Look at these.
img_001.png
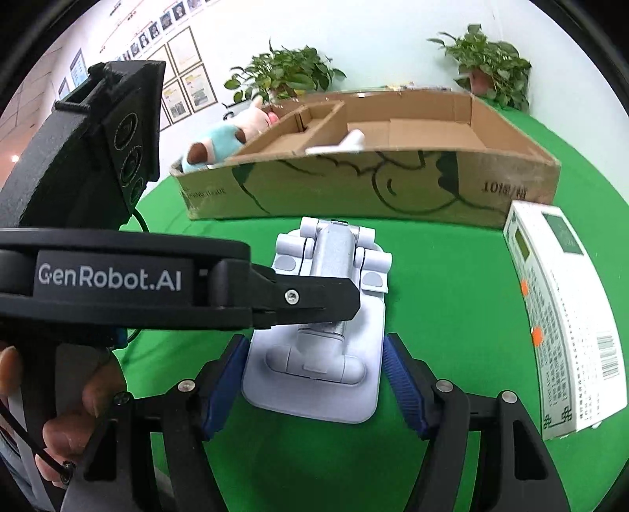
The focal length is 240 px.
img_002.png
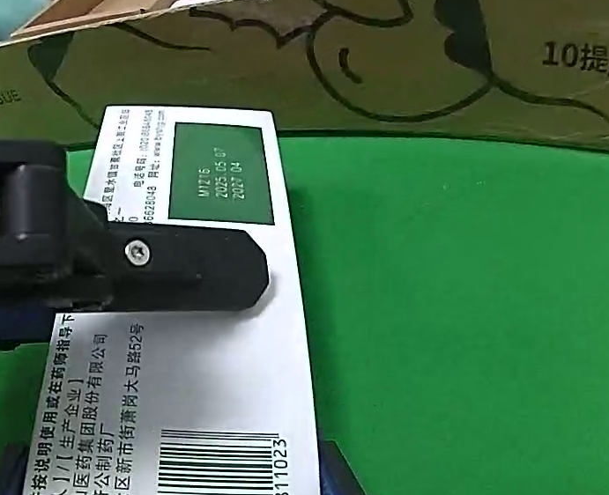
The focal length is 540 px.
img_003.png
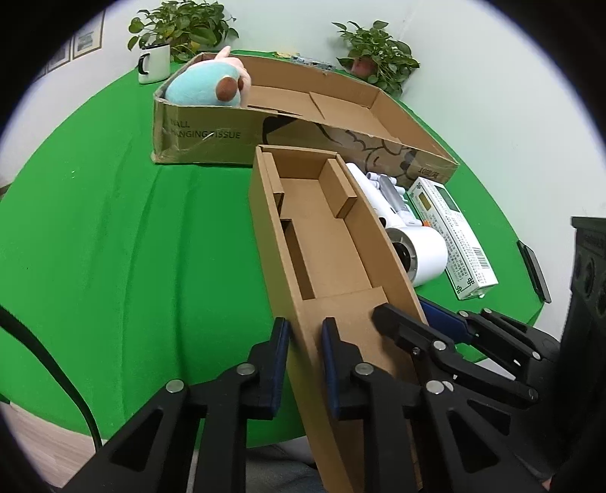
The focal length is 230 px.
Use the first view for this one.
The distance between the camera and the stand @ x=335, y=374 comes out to 10 cm.
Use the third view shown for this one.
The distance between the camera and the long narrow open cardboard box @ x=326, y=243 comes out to 18 cm.
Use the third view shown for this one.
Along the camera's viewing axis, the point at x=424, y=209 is 29 cm out.
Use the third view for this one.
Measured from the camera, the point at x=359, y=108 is 49 cm away.
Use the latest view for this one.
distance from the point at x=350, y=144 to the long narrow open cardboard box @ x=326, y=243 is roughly 14 cm
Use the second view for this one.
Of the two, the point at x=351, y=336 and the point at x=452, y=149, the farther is the point at x=452, y=149.
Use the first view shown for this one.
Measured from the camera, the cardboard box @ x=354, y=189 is 20 cm away.
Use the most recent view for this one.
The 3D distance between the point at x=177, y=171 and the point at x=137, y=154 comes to 8 cm.
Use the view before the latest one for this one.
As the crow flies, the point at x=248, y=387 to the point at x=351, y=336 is 7 cm.
